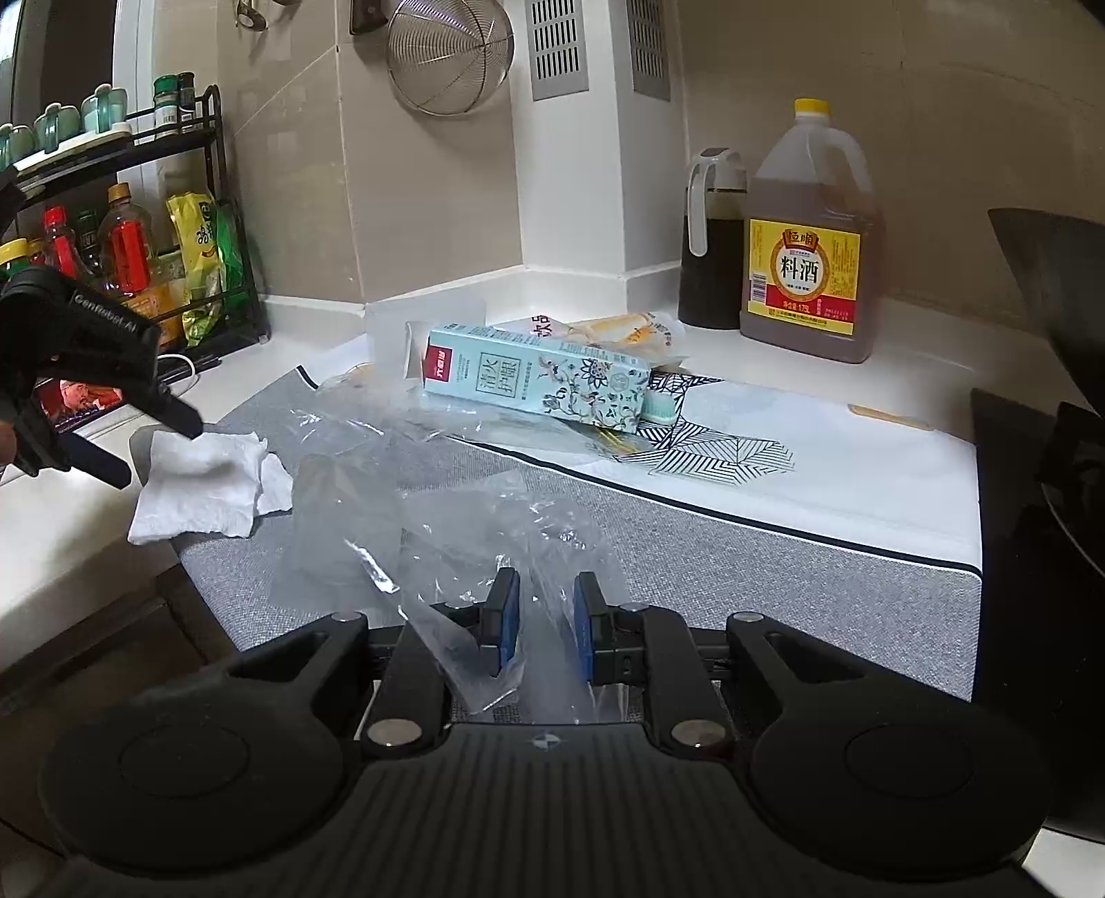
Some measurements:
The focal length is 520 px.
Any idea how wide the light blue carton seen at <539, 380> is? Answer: 4.5 centimeters
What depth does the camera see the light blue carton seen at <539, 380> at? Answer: 30.0 centimeters
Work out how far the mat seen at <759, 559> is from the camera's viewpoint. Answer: 19.7 centimeters
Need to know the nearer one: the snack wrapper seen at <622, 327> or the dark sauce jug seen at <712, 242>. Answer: The snack wrapper
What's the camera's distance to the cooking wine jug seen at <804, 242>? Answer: 40.7 centimeters
